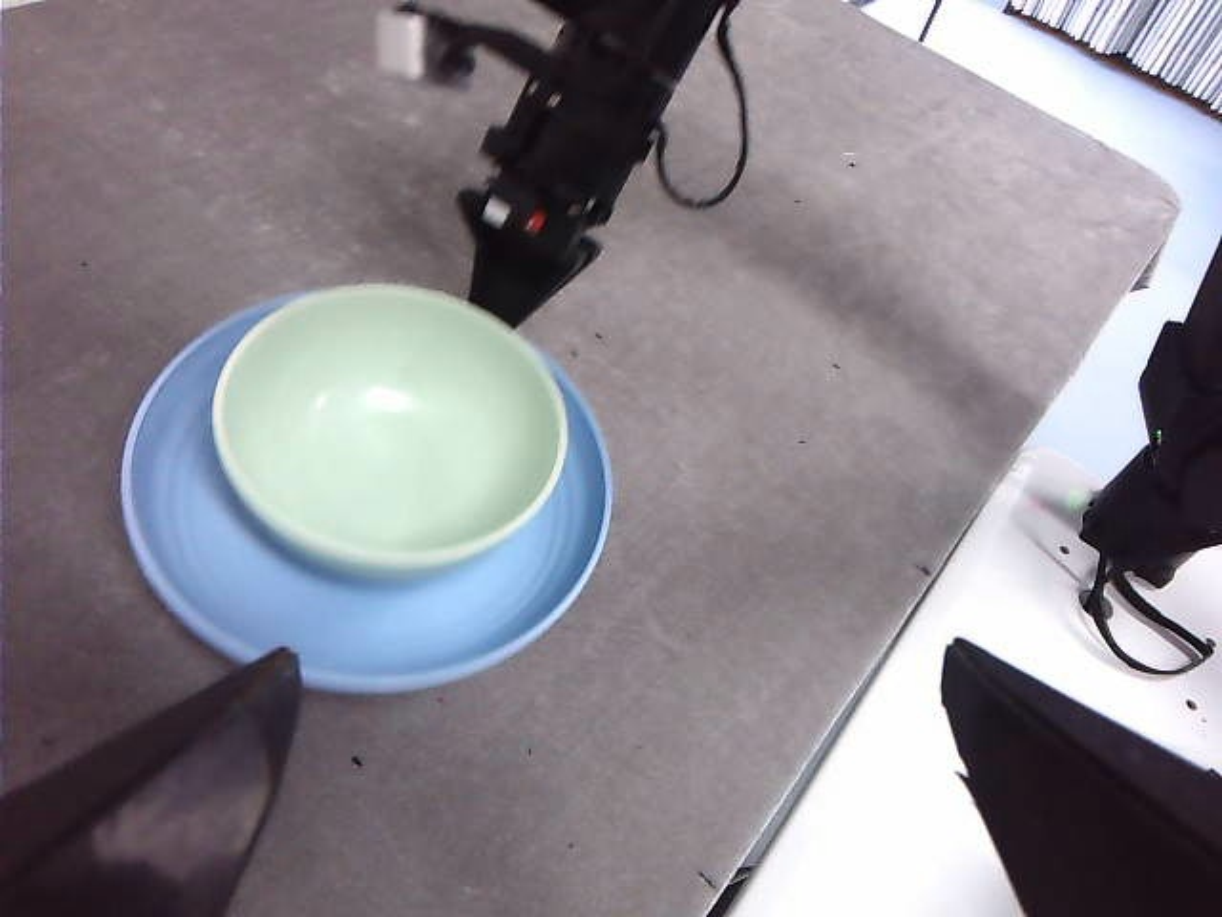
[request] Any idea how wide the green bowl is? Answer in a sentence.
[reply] In reality, the green bowl is 155 millimeters wide.
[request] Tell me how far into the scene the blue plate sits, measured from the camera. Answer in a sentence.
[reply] The blue plate is at a depth of 386 millimeters.
